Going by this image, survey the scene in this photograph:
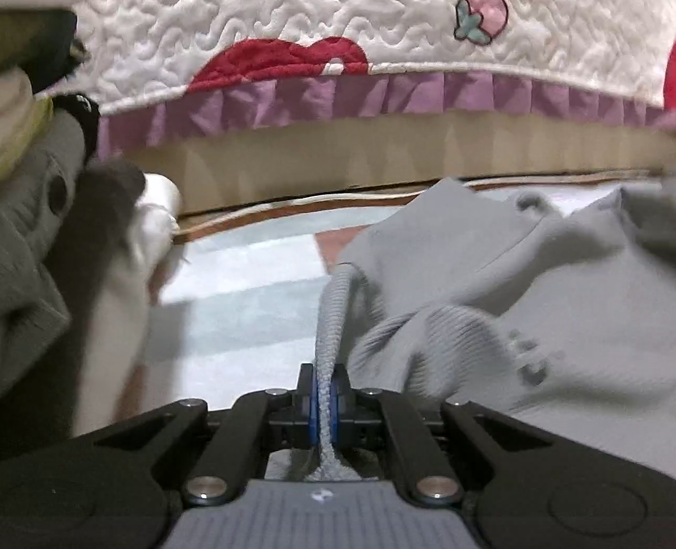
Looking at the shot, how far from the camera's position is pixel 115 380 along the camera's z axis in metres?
0.202

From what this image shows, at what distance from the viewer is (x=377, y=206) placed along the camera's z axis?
39.9 centimetres

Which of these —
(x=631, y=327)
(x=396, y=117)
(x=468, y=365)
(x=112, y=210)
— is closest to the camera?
(x=468, y=365)

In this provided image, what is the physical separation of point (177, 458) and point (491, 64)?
0.452 metres

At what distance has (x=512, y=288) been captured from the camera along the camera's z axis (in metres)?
0.198

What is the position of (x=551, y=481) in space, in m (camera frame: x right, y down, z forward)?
(0.037, 0.035, 0.053)

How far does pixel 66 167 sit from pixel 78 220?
0.036m

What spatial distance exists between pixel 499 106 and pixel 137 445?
460 millimetres

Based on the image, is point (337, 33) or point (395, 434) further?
point (337, 33)

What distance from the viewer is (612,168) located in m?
0.473

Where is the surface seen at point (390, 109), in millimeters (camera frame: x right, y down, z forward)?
(57, -173, 385)

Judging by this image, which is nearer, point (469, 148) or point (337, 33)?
point (337, 33)

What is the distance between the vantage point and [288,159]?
40.2 centimetres

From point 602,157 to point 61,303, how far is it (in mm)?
628

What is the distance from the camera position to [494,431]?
0.077 metres

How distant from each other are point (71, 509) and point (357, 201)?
391mm

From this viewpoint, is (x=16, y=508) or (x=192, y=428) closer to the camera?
(x=16, y=508)

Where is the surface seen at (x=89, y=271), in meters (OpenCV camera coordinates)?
(-0.143, -0.002, 0.193)

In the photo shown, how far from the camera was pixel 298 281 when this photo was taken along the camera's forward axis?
30.7 cm

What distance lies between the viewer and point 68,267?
17.1 cm

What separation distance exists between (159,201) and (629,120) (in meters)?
0.615

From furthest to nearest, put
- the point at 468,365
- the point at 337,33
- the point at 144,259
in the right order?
the point at 337,33, the point at 144,259, the point at 468,365

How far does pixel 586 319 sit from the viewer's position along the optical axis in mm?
192
